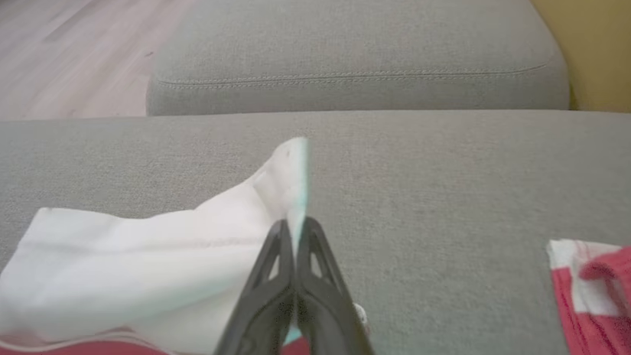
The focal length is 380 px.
1. How far into the scene is the surface at (463,308), counting from the camera, in millimeters?
Approximately 191 millimetres.
2. If I'm looking through this camera, how far away is the white sleeve seen at (131,262), in millimeters?
Approximately 121 millimetres.
3. what's the gap in depth from the surface at (598,20) to the surface at (107,16)
(in millimeters)
Approximately 1174 millimetres.
4. whats closer to the camera the surface at (244,101) or the surface at (41,60)
The surface at (244,101).
5. Judging from the image, how far is the surface at (41,60) from the white sleeve seen at (131,262), in millimeters?
Approximately 1658 millimetres.
